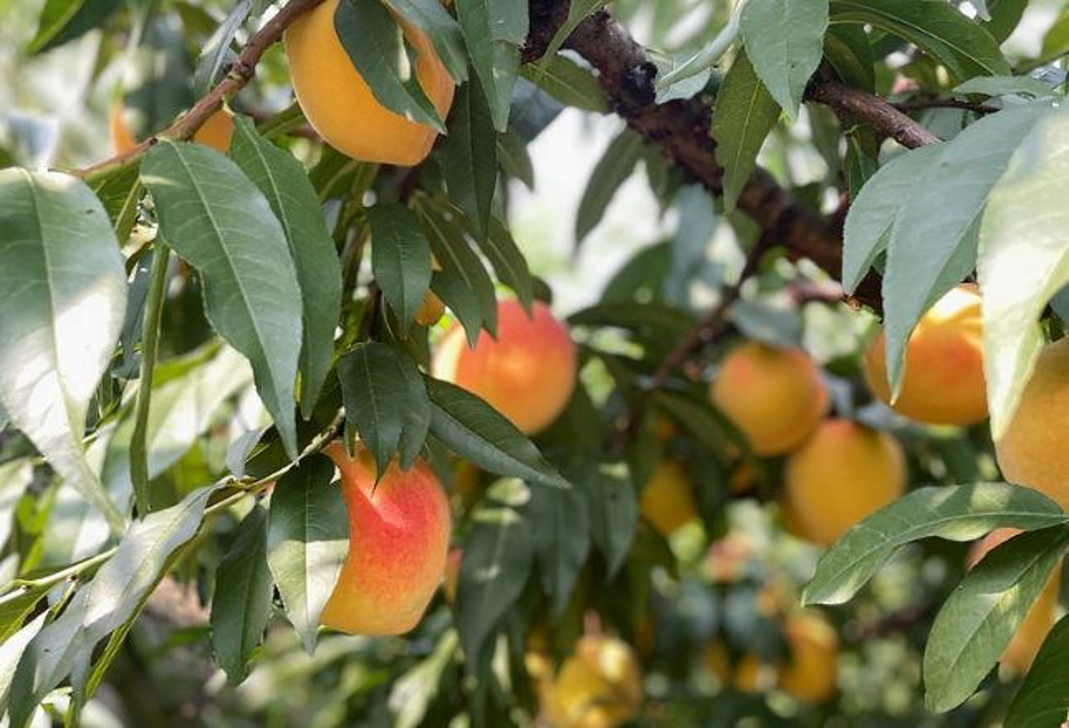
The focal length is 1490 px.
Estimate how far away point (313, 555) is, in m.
0.54
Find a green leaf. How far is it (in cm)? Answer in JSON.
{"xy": [234, 263], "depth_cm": 48.8}
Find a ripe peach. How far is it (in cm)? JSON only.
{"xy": [388, 545], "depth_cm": 59.5}
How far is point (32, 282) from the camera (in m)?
0.47
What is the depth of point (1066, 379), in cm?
57.1
